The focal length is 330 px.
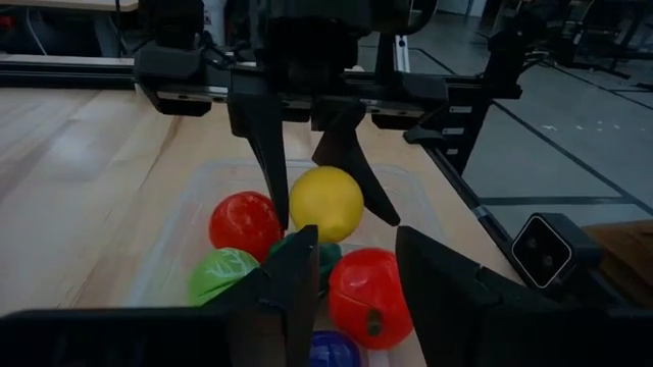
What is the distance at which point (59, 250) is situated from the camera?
260 millimetres

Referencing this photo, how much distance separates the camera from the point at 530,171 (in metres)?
2.116

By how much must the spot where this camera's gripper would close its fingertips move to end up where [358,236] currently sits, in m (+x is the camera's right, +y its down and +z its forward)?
(0.017, 0.026, 0.193)

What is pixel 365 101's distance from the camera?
207 mm

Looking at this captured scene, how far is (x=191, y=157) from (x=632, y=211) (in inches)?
94.01

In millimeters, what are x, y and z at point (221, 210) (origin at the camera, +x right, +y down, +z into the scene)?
(-77, 17, 238)

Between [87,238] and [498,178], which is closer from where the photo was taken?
[87,238]

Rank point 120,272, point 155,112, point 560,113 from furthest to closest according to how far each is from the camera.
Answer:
point 560,113, point 155,112, point 120,272

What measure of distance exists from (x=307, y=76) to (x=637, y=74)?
5.457m

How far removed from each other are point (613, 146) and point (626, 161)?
9.96 inches

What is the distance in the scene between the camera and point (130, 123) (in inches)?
17.68

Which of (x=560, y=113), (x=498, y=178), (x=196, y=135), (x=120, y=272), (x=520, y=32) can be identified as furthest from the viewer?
(x=560, y=113)

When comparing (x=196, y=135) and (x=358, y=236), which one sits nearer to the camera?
(x=358, y=236)

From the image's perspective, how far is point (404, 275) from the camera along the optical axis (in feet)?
0.317

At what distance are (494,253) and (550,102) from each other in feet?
12.337

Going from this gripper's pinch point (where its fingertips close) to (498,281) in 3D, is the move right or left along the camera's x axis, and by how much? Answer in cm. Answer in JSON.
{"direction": "right", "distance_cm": 2.4}

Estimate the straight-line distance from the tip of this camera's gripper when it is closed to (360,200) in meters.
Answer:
0.082

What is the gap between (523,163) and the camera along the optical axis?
2.200m

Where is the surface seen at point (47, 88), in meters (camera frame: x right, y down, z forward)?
(-0.452, -0.158, 0.525)

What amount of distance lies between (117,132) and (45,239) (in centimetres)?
20.0

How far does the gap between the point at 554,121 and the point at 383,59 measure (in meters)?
2.992

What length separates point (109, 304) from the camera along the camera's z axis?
0.226 m

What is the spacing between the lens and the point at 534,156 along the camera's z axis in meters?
2.298

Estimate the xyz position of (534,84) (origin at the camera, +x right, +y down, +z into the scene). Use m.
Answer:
(2.384, -1.191, 3.806)

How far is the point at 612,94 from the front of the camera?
371.0cm

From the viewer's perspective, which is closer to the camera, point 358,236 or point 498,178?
point 358,236

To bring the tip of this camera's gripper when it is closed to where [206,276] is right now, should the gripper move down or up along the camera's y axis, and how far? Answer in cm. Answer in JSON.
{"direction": "down", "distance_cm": 3.4}
